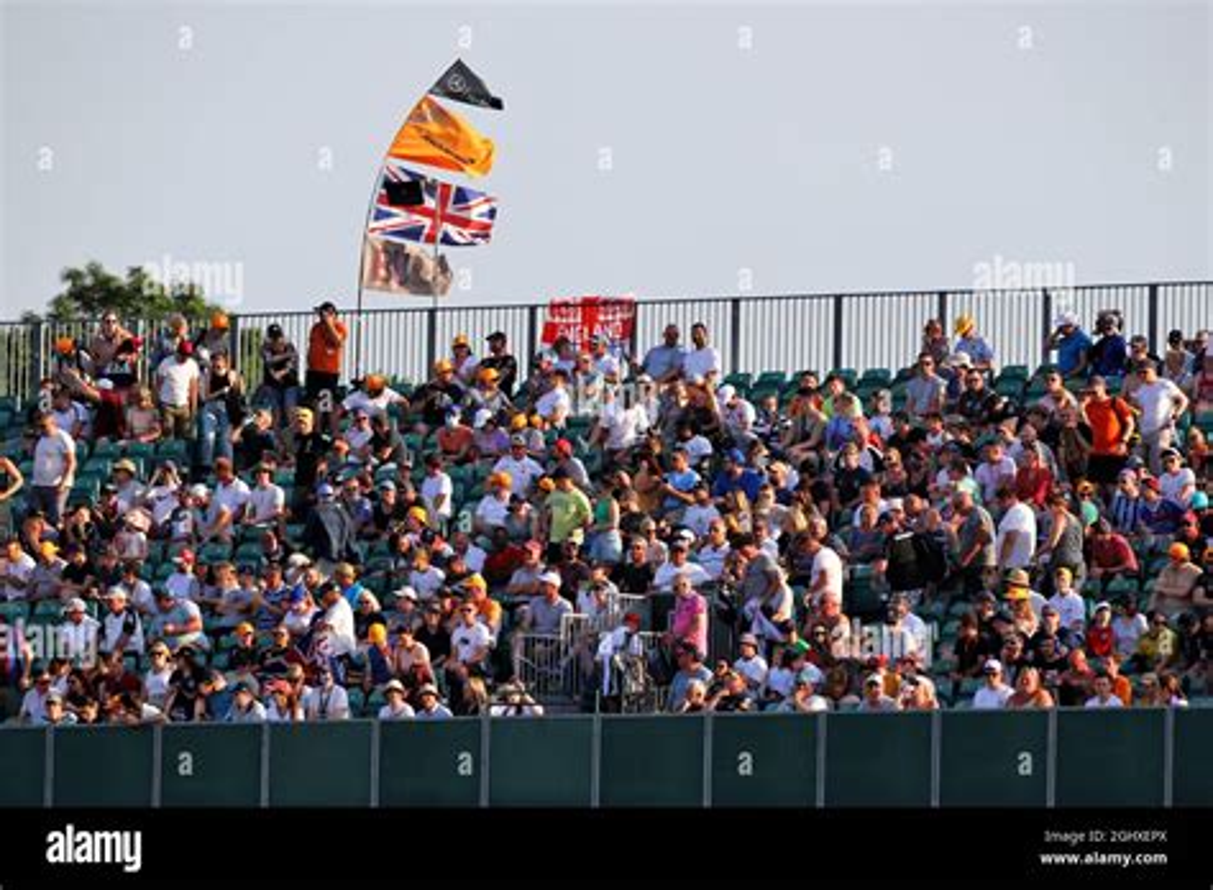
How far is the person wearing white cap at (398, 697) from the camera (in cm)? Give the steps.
Endpoints: (396, 679), (396, 720)
Actual size ≈ 33.3 cm
Size in the image = 720 − 679 = 41 px
Focal length ≈ 4460 px
Distance = focal length × actual size ÷ size in the image = 4460 × 33.3 ÷ 41 = 3622.4 cm
